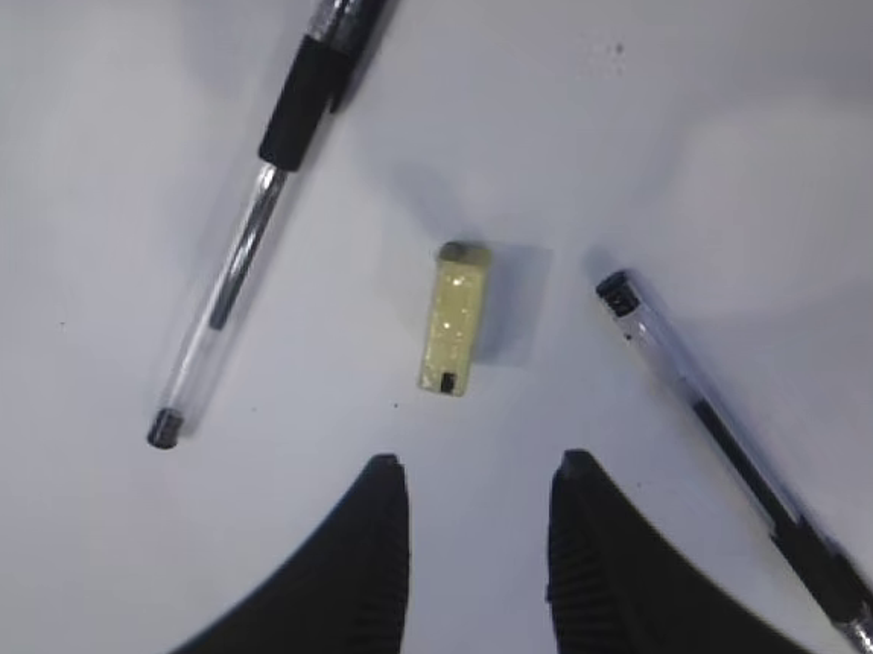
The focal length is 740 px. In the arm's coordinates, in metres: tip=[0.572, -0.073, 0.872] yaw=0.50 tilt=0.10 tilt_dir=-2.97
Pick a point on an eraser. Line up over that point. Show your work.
Eraser: at (452, 339)
Where the gripper would land: (496, 306)
Error right in the image ≈ -0.009 m
Error up in the image ≈ -0.001 m
Image right, in the arm's axes = (cos(yaw), sin(yaw)) = (cos(0.50), sin(0.50)) = (0.878, 0.479)
Image up, in the arm's axes = (-sin(yaw), cos(yaw)) = (-0.479, 0.878)
Move = error right · image right + error up · image up = -0.009 · (0.878, 0.479) + (-0.001) · (-0.479, 0.878) = (-0.007, -0.005) m
Goal = tip + move = (0.572, -0.073) + (-0.007, -0.005) = (0.565, -0.078) m
Length of the move = √((-0.007)² + (-0.005)²) = 0.009 m
Lined up already (within 0.02 m)? 0.009 < 0.02, so yes
